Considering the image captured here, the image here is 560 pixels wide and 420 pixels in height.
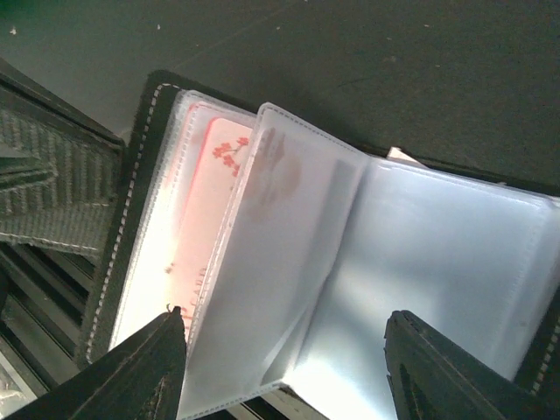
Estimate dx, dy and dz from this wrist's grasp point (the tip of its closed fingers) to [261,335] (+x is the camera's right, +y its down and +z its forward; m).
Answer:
(-0.008, 0.007, 0.014)

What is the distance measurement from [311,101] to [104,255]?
9.8cm

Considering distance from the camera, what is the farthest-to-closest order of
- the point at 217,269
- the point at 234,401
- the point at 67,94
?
the point at 67,94 > the point at 234,401 > the point at 217,269

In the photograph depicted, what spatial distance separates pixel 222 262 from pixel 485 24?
119mm

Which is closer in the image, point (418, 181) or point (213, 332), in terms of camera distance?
point (213, 332)

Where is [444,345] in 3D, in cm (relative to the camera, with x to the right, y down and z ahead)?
(3.5, 2.8, 7.0)

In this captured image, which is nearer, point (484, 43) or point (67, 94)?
point (484, 43)

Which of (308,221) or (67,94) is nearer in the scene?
(308,221)

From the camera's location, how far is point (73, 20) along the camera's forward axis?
22.4 centimetres

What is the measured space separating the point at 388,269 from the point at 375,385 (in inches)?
1.61

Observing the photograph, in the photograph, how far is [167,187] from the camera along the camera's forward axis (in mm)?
107

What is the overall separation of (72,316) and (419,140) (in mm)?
211

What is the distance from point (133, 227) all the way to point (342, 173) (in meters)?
0.07

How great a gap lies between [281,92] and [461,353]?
0.397 feet

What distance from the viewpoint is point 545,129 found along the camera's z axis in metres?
0.11

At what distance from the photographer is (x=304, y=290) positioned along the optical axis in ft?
0.39

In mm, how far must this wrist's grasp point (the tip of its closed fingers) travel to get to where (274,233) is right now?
27

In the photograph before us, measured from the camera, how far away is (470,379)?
0.189 ft

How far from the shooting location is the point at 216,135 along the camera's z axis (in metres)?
0.10

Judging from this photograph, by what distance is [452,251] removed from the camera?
0.11 meters

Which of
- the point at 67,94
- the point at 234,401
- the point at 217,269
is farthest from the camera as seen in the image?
the point at 67,94

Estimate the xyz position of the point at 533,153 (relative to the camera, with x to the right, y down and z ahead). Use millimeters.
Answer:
(82, -18, 108)

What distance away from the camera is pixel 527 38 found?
111 mm

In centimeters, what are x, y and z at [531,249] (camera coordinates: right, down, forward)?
(7.6, 1.2, 10.1)

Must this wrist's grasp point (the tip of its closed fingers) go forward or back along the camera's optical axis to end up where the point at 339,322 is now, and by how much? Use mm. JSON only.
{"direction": "forward", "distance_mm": 31}

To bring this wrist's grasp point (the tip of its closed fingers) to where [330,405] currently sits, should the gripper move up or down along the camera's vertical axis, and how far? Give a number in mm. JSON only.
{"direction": "down", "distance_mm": 40}

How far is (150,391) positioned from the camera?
0.07 metres
